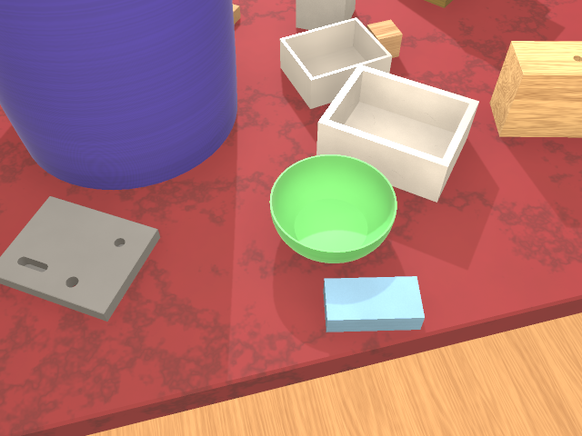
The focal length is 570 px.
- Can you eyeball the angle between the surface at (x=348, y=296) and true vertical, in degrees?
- Approximately 90°
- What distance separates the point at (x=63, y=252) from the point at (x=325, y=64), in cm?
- Approximately 31.0 cm
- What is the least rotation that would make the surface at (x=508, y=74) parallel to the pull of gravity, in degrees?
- Approximately 0°
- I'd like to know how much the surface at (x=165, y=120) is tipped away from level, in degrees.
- Approximately 88°
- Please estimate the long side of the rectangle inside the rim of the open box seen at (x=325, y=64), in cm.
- Approximately 7.7 cm
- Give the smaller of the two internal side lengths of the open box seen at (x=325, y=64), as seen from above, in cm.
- Approximately 6.2 cm
